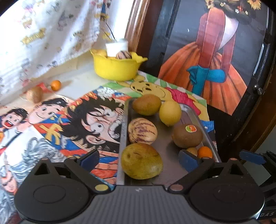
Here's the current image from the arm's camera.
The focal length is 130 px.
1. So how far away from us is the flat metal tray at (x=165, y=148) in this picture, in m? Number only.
0.250
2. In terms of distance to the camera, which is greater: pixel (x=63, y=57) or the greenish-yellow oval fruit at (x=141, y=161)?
pixel (x=63, y=57)
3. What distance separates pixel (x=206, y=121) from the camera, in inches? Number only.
13.3
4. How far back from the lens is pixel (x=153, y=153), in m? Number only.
0.162
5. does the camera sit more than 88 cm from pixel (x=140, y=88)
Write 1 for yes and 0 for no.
0
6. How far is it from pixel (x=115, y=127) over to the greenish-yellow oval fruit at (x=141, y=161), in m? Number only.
0.131
